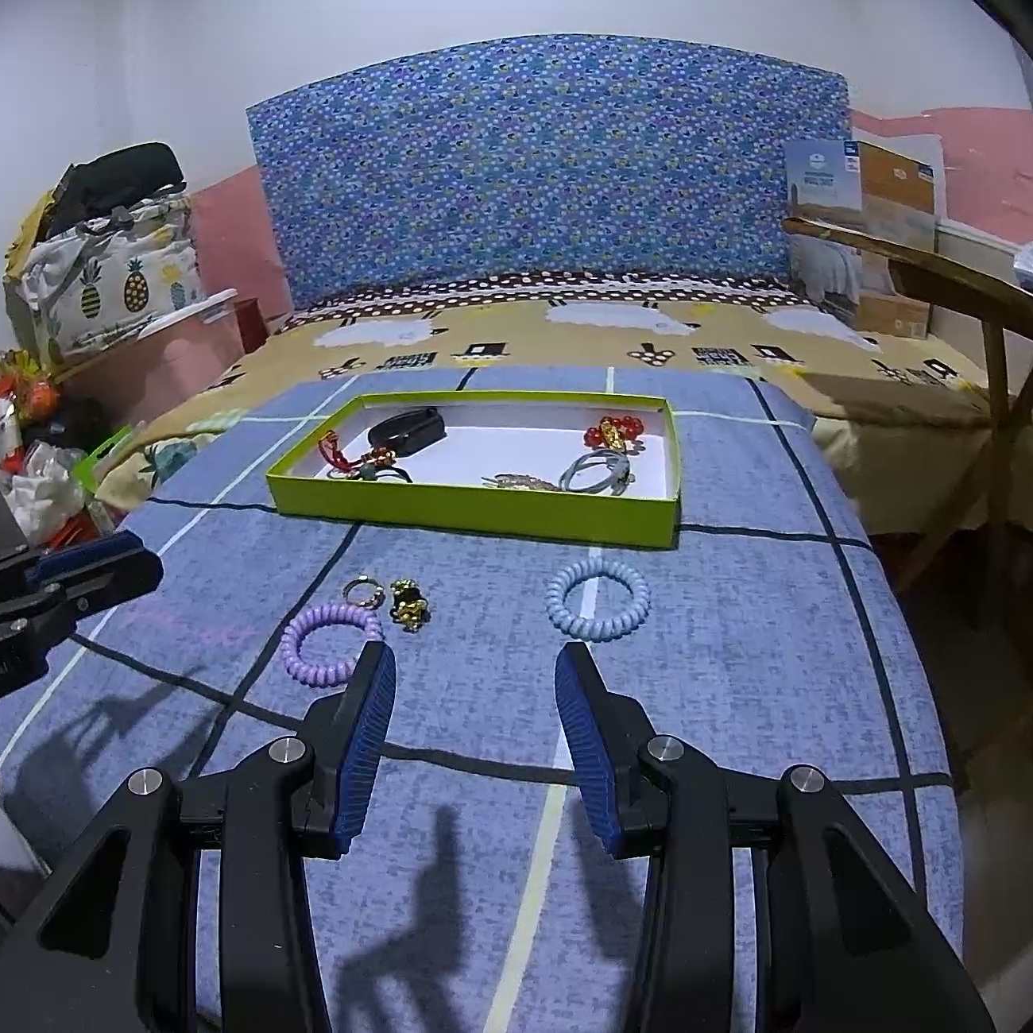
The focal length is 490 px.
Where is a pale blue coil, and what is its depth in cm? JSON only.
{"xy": [587, 568], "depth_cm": 25.8}
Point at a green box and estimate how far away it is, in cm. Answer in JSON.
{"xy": [450, 507], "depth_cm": 29.6}
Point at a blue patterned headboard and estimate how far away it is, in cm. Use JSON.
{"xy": [530, 152], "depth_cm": 111.2}
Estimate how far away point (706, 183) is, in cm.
106.0
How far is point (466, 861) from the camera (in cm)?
14.6
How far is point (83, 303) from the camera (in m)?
0.80
